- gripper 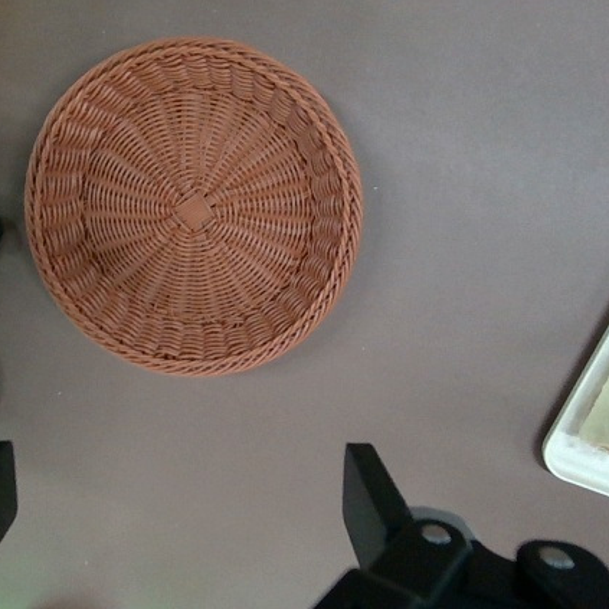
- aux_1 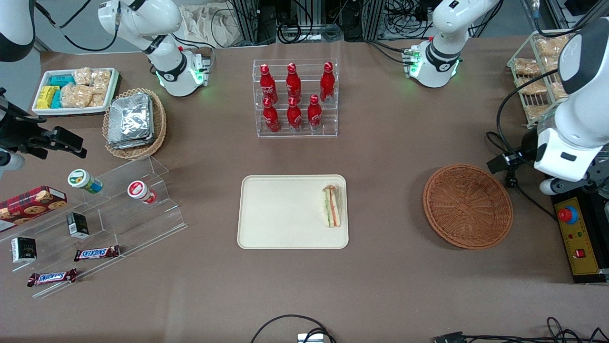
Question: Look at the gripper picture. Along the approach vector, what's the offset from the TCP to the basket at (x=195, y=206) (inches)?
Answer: roughly 14.4 inches

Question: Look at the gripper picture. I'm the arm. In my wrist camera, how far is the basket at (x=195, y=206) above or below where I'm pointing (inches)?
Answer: up by 2.0 inches

